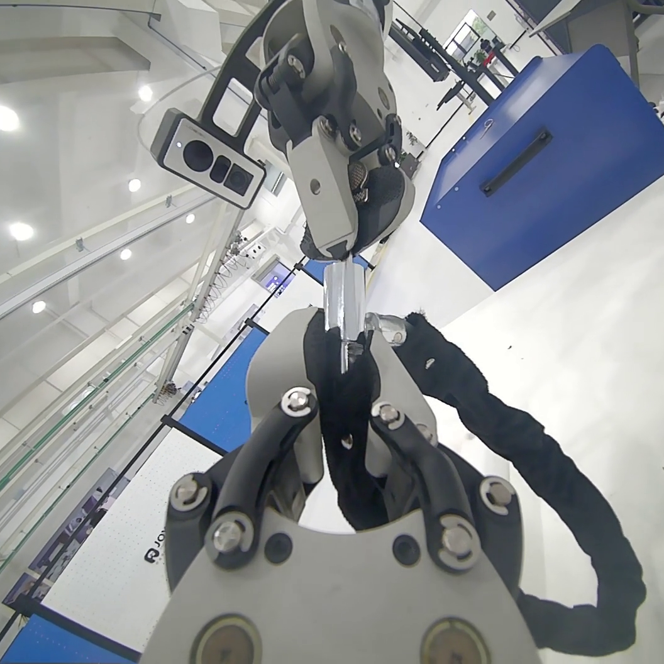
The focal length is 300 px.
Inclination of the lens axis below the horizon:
9°
